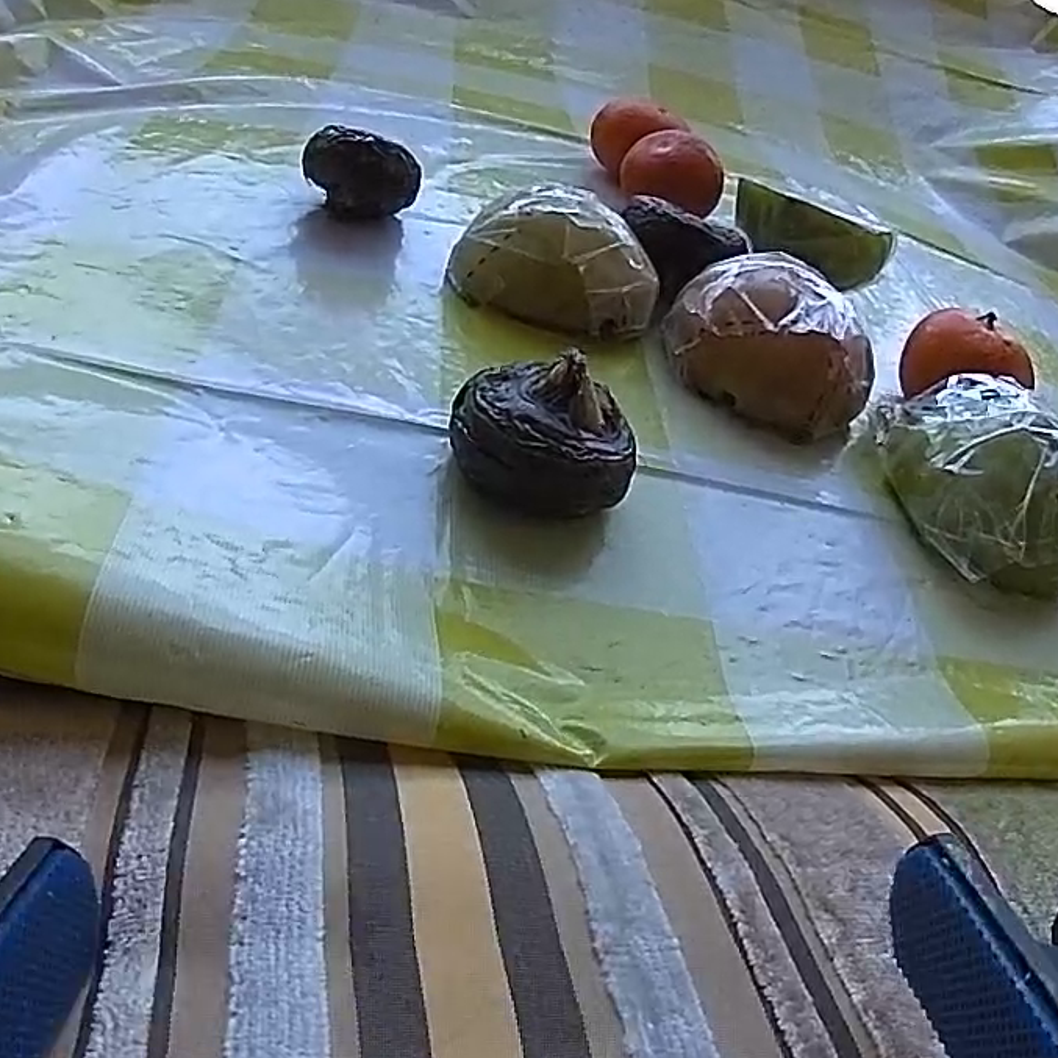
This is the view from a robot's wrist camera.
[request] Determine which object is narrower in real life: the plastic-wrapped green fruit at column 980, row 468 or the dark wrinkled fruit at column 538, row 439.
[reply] dark wrinkled fruit
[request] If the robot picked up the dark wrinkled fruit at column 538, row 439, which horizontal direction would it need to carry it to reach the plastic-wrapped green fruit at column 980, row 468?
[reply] right
